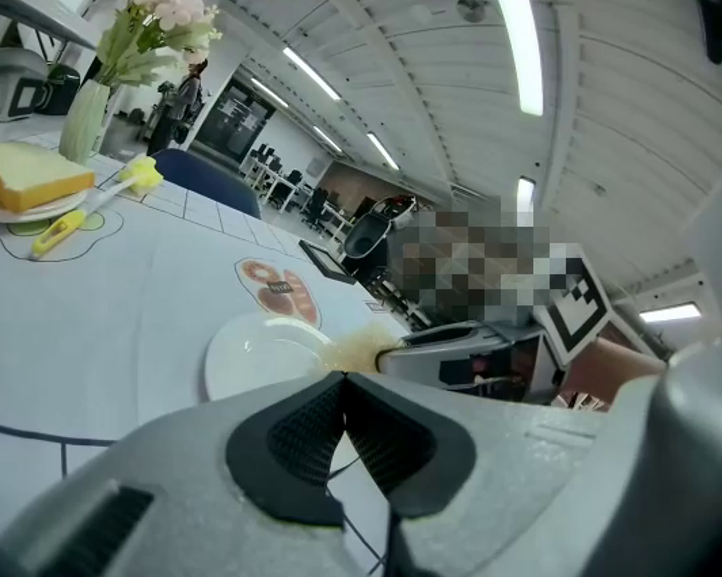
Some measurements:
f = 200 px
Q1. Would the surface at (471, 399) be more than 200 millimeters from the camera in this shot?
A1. no

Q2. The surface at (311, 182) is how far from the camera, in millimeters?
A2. Its depth is about 4135 millimeters.

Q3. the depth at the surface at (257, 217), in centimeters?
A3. Depth: 48.3 centimeters.

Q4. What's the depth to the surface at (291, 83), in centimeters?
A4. About 298.4 centimeters.

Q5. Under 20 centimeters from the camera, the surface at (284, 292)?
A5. no

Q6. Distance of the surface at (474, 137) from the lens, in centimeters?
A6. Its depth is about 228.7 centimeters.

